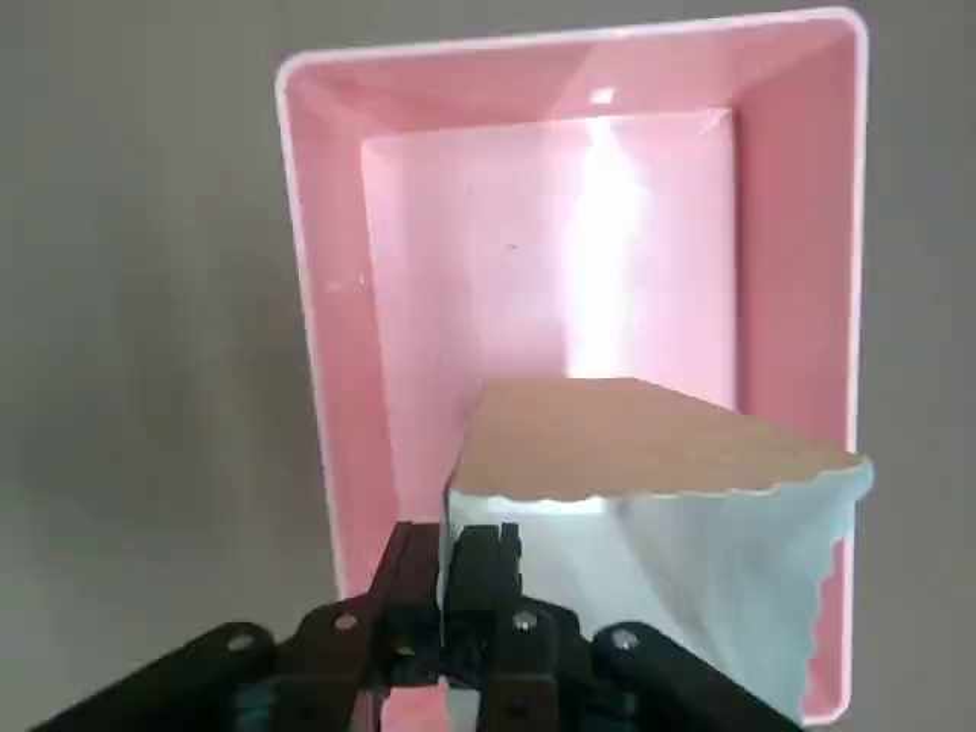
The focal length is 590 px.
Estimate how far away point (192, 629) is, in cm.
38.8
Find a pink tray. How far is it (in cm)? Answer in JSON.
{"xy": [629, 199], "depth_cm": 34.0}
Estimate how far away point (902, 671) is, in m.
0.39
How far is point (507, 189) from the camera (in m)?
0.34
